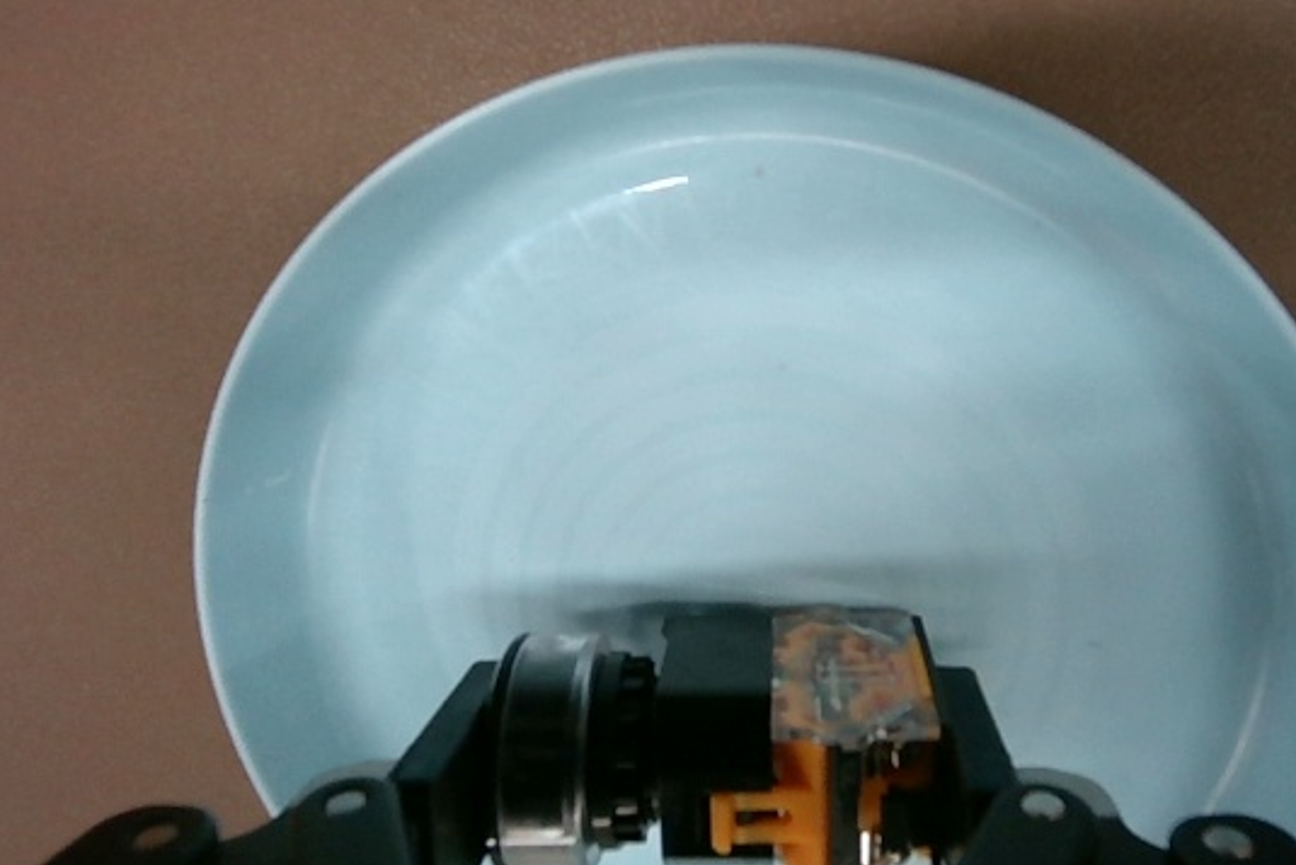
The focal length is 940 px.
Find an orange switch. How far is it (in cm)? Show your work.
Pixel: (822, 735)
Endpoints: (771, 724), (929, 780)
Size in pixels = √((929 - 771)² + (780 - 724)²) = 168 px
Physical size ≈ 2.3 cm
Depth = focal length × physical size / size in pixels = 940 × 2.3 / 168 = 12.9 cm
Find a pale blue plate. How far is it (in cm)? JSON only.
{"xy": [795, 350], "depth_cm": 14.5}
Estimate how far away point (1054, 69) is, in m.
0.14
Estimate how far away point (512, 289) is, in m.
0.15
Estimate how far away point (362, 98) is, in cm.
14.9
